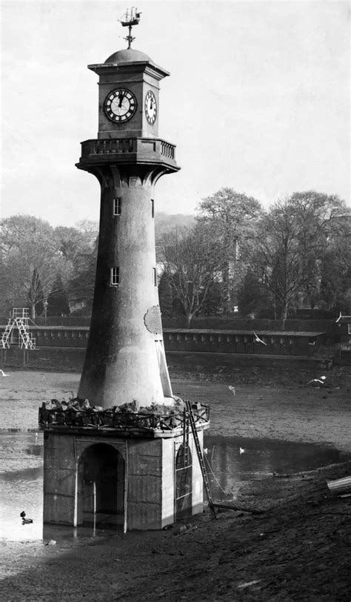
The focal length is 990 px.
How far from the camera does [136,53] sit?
39344 mm

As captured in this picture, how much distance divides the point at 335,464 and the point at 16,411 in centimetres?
3228

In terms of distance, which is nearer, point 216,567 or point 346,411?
point 216,567

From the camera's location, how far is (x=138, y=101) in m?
39.0

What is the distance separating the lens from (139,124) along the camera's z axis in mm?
39250

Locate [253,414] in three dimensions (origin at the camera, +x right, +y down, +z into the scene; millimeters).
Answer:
(5978, 8642, 75750)

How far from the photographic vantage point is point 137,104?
3900 centimetres

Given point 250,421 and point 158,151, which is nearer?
point 158,151

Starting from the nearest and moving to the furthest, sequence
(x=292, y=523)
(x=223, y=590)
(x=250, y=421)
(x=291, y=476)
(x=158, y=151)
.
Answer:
(x=223, y=590) → (x=292, y=523) → (x=158, y=151) → (x=291, y=476) → (x=250, y=421)

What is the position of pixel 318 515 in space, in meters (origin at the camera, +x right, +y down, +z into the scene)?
(4.70, 7.02, 32.44)

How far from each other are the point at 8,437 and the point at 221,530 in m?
30.6

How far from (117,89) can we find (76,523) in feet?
55.7

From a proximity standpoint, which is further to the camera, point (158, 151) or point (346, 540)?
point (158, 151)

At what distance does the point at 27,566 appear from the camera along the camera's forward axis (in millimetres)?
32125

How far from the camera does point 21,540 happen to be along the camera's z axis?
117 ft

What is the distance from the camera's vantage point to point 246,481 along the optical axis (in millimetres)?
47938

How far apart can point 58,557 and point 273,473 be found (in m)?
19.5

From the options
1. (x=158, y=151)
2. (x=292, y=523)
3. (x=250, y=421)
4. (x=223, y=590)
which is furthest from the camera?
(x=250, y=421)

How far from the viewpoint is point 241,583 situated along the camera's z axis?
26.4m

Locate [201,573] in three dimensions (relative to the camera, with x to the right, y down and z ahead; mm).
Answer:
(755, 7818, 28438)

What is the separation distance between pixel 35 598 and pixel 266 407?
172 feet

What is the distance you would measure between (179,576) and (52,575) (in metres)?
4.57

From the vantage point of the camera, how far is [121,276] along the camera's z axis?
39906 millimetres
